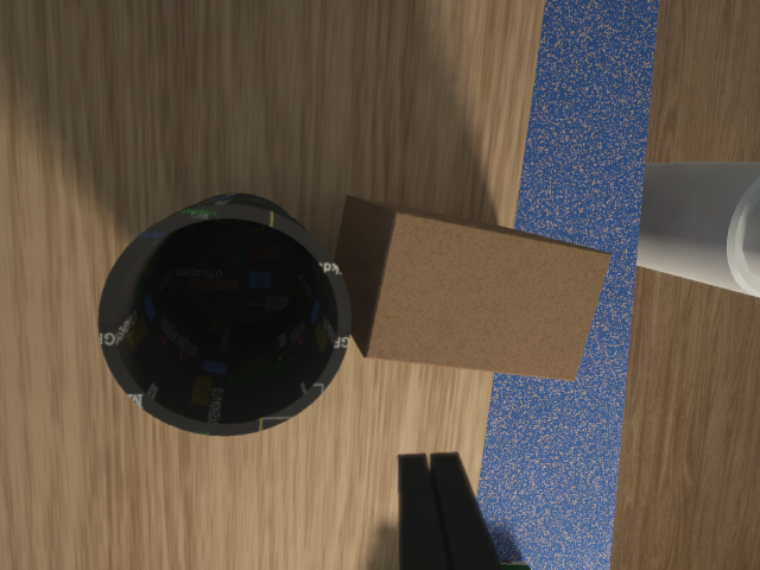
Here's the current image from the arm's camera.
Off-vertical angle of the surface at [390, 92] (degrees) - 90°
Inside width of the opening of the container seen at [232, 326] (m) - 0.070 metres
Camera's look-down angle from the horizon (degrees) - 71°
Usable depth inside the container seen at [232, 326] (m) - 0.104 metres
